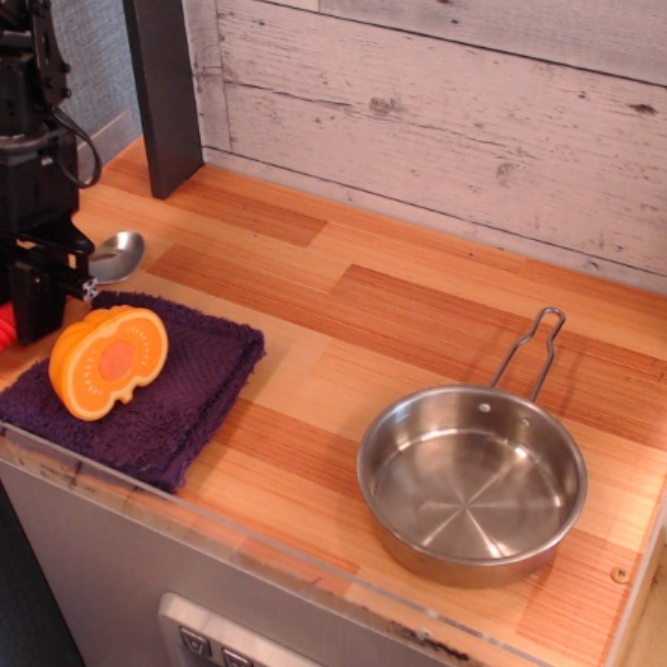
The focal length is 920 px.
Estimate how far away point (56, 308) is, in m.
0.489
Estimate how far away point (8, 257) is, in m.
0.470
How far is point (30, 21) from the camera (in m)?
0.402
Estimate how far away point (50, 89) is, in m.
0.433
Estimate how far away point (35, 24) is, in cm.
40.3
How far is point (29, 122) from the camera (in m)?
0.433
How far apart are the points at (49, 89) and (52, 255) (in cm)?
8.0
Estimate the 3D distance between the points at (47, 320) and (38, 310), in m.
0.022
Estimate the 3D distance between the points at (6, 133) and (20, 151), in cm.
1.1
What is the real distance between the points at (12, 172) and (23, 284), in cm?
5.6
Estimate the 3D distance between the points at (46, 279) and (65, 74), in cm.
10.1
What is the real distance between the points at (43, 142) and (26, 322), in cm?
9.2
